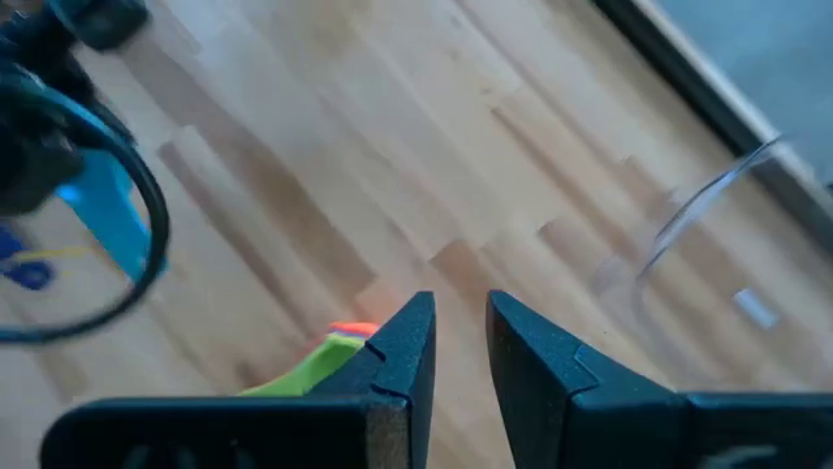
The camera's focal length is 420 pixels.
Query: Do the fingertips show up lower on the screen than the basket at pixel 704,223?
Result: Yes.
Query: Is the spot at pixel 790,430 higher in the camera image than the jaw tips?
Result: No.
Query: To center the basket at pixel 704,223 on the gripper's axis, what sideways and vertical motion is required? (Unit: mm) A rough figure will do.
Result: Right by 247 millimeters, down by 70 millimeters.
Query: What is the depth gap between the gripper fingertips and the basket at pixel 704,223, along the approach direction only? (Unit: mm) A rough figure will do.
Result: 269 millimeters.
